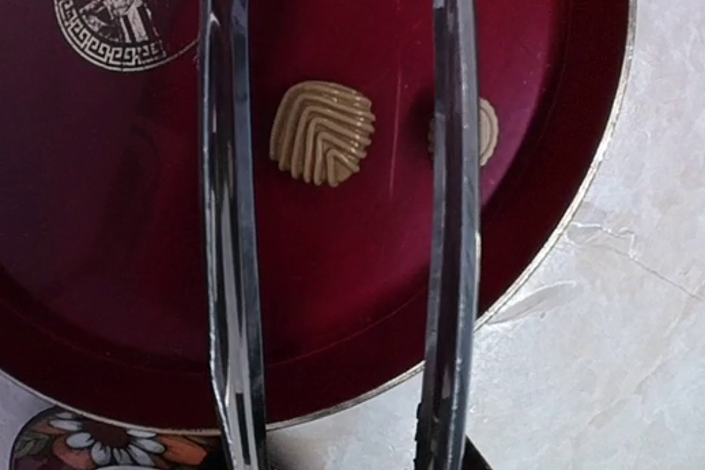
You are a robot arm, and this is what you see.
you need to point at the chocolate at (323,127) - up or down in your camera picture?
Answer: up
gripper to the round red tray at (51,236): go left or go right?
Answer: left
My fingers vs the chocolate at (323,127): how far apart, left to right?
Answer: 0.4 cm left
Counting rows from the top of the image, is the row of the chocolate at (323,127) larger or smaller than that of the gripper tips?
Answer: smaller
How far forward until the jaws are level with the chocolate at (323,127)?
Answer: 6.4 cm
